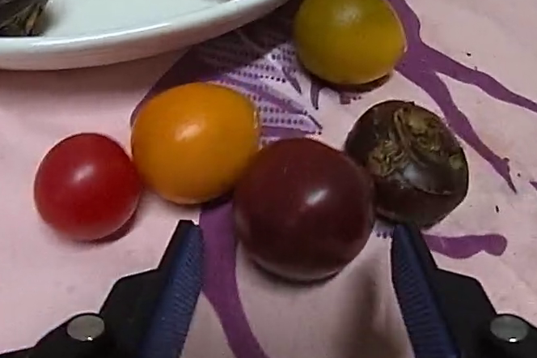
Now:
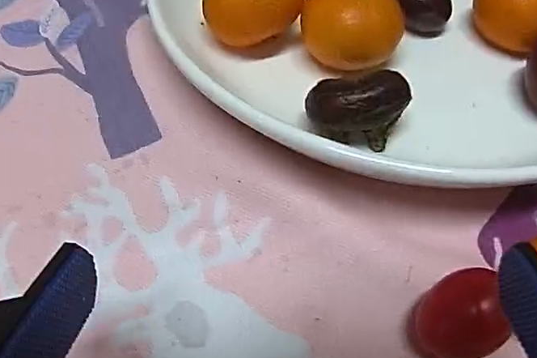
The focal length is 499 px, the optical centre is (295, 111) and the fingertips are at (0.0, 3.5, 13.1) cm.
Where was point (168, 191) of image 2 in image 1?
out of view
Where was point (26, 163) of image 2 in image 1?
out of view
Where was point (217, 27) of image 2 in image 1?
out of view
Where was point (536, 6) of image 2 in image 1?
out of view
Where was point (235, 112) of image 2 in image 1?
out of view
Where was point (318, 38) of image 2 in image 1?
out of view
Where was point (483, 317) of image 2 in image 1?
[90, 183]
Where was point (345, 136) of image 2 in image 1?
out of view
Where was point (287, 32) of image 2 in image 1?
out of view
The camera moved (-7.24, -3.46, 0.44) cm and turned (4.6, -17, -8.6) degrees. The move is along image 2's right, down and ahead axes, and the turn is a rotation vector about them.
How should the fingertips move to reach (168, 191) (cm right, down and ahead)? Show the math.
Match in image 1: out of view, so can't triangulate
Depth by eye ≈ 17.7 cm
Right of the camera ≈ -4.7 cm
Down from the camera ≈ 2.9 cm
From the fingertips = (right, down, depth) - fingertips = (-4.7, 2.9, 17.7) - (0.0, 3.5, 13.1) = (-4.7, -0.6, 4.6) cm
Between the fingers? no
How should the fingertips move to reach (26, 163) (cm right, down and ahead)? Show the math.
Match in image 1: out of view, so can't triangulate
Depth by eye ≈ 18.2 cm
Right of the camera ≈ -11.0 cm
Down from the camera ≈ 2.1 cm
From the fingertips = (right, down, depth) - fingertips = (-11.0, 2.1, 18.2) - (0.0, 3.5, 13.1) = (-11.0, -1.4, 5.1) cm
Between the fingers? no
